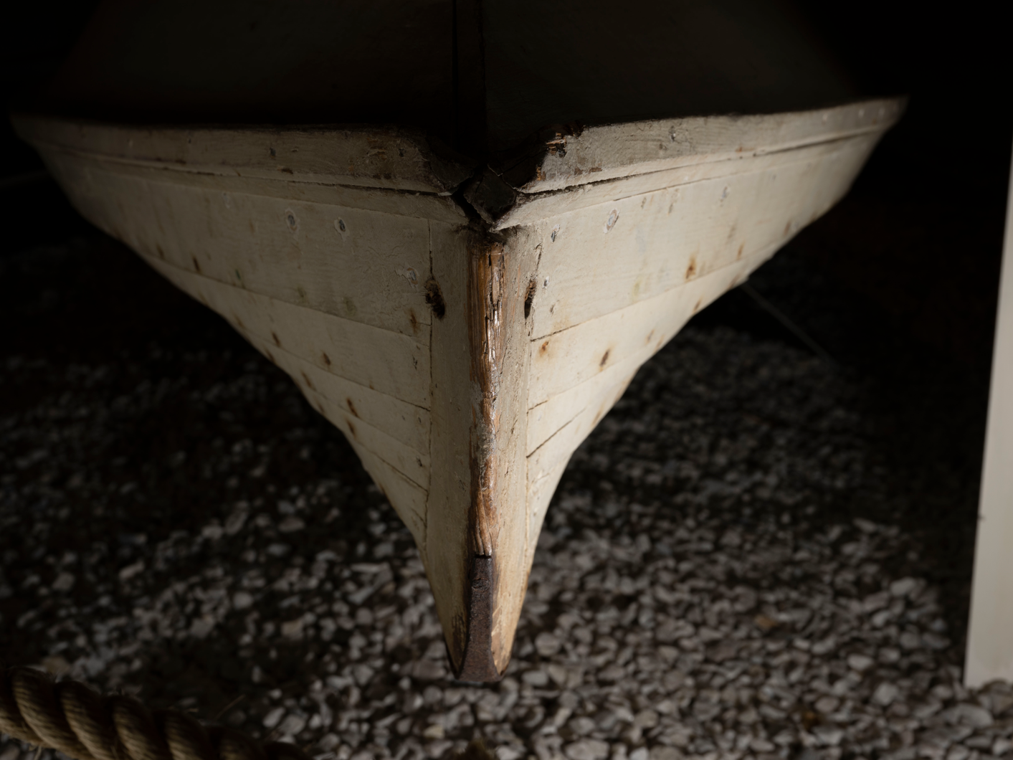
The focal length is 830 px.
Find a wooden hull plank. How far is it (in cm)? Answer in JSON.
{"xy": [262, 153], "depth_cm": 123.0}
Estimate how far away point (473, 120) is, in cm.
104.3
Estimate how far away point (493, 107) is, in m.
1.05
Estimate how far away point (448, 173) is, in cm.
100.6
